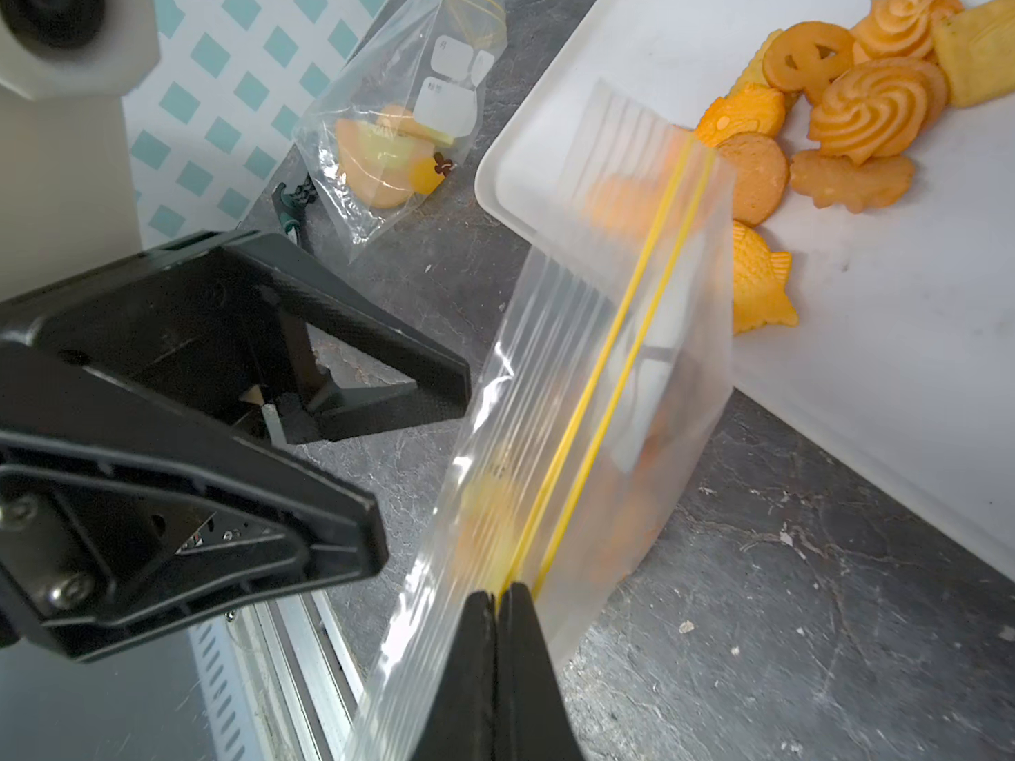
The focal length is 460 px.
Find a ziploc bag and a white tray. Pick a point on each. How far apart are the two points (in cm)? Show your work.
Ziploc bag: at (389, 128), depth ≈ 31.5 cm
White tray: at (969, 367), depth ≈ 17.7 cm
Offset across the image ≈ 29.3 cm
Depth offset = 31.5 − 17.7 = 13.8 cm
Distance = √(offset across the image² + depth offset²) = √(29.3² + 13.8²) = 32.4 cm
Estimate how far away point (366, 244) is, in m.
0.387
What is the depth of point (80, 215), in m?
0.114
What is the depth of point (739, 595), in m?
0.194
